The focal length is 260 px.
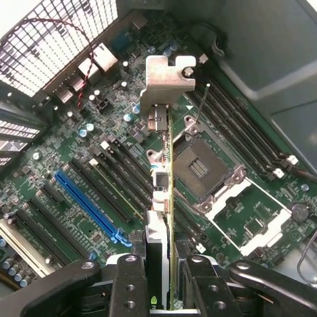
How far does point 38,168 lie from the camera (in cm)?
27.6

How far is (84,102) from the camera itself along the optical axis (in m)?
0.28

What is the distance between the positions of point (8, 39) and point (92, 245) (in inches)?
8.35

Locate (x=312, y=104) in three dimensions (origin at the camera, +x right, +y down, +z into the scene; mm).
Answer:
(127, -45, 221)

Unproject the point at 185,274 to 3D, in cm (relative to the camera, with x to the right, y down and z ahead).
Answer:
(1.1, 4.7, 10.6)

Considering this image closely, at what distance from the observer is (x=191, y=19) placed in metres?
0.27

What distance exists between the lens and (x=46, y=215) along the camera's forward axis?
27.5cm

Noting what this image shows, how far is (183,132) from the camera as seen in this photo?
0.28 meters

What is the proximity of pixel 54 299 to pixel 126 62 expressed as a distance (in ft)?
0.79

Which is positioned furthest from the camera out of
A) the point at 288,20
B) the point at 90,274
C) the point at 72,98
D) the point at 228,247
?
the point at 228,247

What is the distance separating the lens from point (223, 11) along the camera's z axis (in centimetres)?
22.4

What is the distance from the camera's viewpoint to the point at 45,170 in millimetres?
277

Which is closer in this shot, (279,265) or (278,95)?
(278,95)

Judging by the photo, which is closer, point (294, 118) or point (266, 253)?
point (294, 118)

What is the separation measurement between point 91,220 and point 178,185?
0.10 m

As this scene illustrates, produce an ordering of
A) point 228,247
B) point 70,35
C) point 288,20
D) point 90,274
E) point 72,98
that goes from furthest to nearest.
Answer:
point 228,247 > point 72,98 > point 70,35 > point 288,20 > point 90,274

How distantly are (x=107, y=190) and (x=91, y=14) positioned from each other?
16.8 cm

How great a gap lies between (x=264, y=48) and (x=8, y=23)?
189 mm

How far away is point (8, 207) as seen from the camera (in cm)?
27.4

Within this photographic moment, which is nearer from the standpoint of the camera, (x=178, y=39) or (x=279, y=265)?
(x=178, y=39)

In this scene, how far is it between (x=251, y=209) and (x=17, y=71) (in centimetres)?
26.7

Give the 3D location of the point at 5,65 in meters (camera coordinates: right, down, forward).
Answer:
(-0.107, -0.065, 0.175)

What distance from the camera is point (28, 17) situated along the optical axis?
0.15 meters
